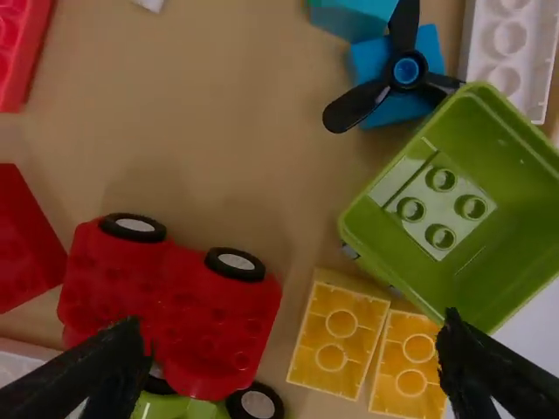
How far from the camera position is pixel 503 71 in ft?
0.425

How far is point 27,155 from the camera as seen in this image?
170 millimetres

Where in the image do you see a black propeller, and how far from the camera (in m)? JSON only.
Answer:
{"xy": [406, 72], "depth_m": 0.124}

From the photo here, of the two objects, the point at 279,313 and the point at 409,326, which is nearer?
the point at 409,326

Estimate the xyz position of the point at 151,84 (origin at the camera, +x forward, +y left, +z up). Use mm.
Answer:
(159, 63, 60)

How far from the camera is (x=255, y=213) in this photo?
16.2 cm

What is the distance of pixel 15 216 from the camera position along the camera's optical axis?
15.7 cm

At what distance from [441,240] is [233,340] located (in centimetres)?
9.4

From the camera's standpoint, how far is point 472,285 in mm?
128

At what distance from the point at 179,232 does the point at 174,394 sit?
74 millimetres

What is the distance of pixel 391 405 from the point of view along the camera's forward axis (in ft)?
0.474

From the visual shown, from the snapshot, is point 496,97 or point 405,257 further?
point 405,257

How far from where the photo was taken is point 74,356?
0.226 feet

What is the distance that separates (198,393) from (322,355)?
5.3 centimetres

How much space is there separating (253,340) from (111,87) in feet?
0.438

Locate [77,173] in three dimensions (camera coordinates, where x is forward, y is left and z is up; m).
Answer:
(0.169, 0.105, 0.020)

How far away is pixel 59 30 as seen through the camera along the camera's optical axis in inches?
6.28

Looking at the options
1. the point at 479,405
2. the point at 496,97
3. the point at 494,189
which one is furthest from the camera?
the point at 494,189
